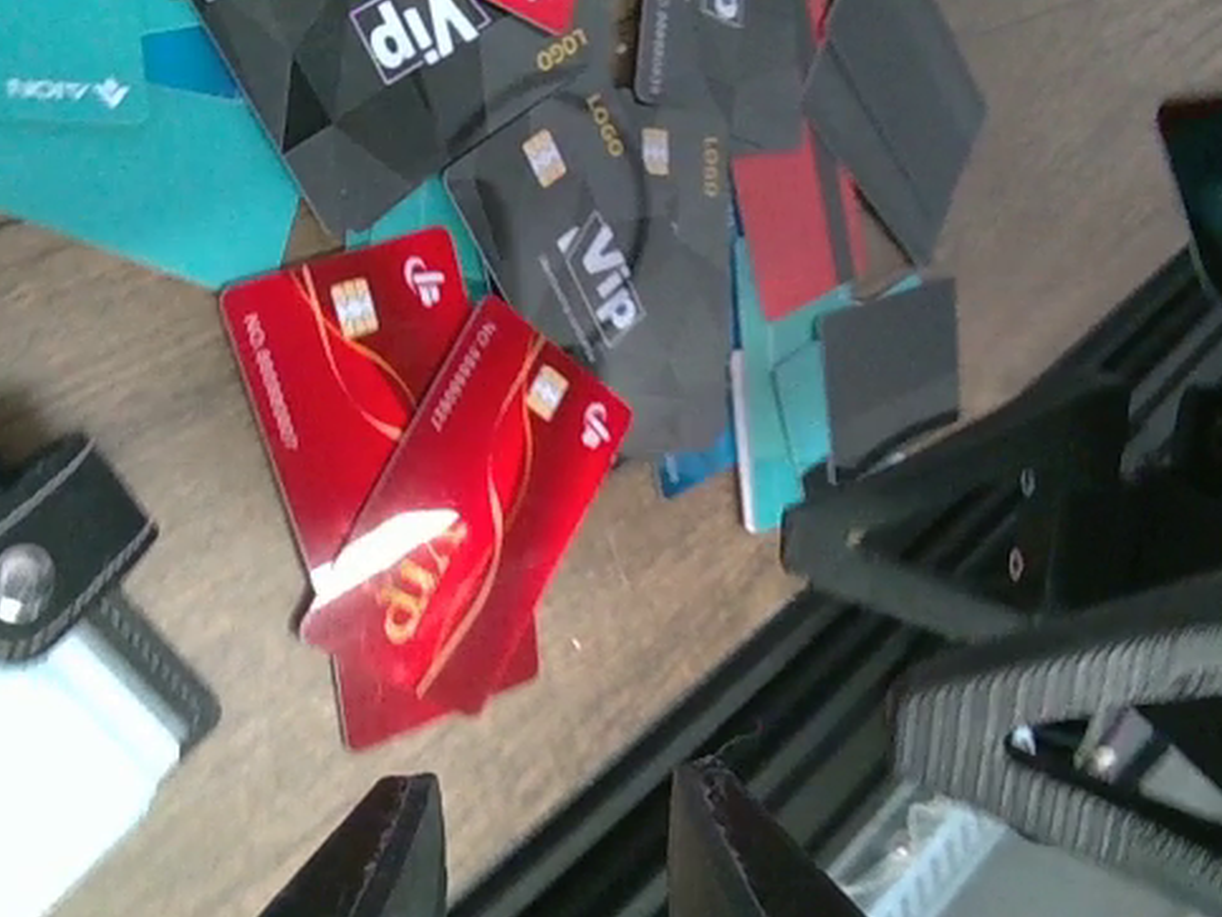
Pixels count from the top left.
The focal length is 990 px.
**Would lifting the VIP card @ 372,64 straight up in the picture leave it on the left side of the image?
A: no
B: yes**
B

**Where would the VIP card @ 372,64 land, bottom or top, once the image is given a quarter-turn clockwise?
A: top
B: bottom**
A

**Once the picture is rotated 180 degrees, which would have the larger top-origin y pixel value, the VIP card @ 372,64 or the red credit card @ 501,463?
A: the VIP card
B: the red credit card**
A

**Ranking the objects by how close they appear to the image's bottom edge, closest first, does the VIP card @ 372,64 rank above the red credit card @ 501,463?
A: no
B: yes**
A

